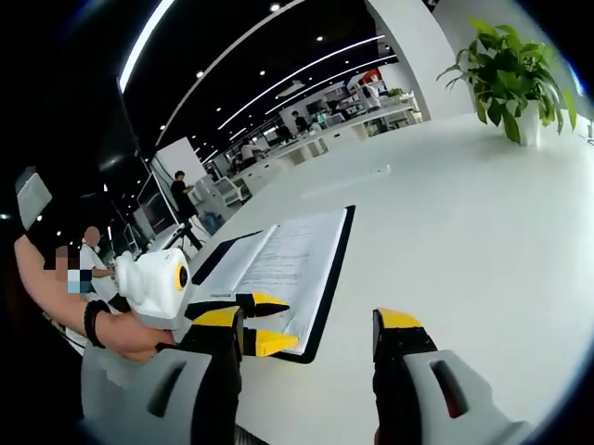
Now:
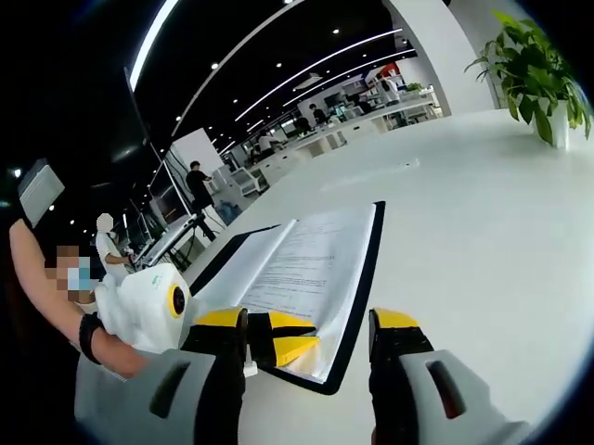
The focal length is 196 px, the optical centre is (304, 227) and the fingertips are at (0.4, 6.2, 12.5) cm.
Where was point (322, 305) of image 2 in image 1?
[298, 293]
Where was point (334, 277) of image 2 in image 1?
[308, 272]
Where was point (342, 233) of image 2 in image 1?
[317, 234]
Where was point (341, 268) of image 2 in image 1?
[314, 264]
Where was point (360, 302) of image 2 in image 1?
[329, 291]
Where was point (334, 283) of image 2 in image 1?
[308, 276]
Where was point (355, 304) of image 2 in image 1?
[324, 292]
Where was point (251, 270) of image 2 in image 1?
[237, 271]
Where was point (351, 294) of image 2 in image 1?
[322, 285]
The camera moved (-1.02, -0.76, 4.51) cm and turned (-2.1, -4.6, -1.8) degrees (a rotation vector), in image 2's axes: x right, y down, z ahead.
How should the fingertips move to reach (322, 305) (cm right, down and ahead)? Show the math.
In image 1: (298, 293)
Lens distortion: small
With the camera's turn undone = (298, 293) rotated by (2.1, 4.6, 1.8) degrees = (312, 285)
Parallax in y = 285 - 305 = -20 px
Pixels from centre = 285 - 227 = 58 px
Depth = (focal length * move down - pixels from centre * move ahead) / parallax = (196 * (-0.76) - 58 * 4.51) / (-20) = (-148.96 - 261.58) / (-20) = -410.54 / (-20) = 20.5 cm
Right of the camera: about 2.0 cm
Down from the camera: about 8.7 cm
Offset = (right, down, depth) - fingertips = (2.0, 8.7, 20.5) - (0.4, 6.2, 12.5) = (1.6, 2.5, 8.0) cm
Is that point where the fingertips would close? no
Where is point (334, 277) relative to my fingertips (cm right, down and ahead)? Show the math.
In image 1: (308, 272)
Lens distortion: small
With the camera's turn undone = (308, 272) rotated by (2.1, 4.6, 1.8) degrees = (322, 265)
Parallax in x = 322 - 334 = -12 px
Pixels from centre = 322 - 304 = 18 px
Depth = (focal length * move right - pixels from centre * move ahead) / parallax = (196 * (-1.02) - 18 * 4.51) / (-12) = (-199.92 - 81.18) / (-12) = -281.1 / (-12) = 23.4 cm
Right of the camera: about 3.6 cm
Down from the camera: about 6.2 cm
Offset = (right, down, depth) - fingertips = (3.6, 6.2, 23.4) - (0.4, 6.2, 12.5) = (3.2, 0.0, 10.9) cm
Is that point where the fingertips would close? no
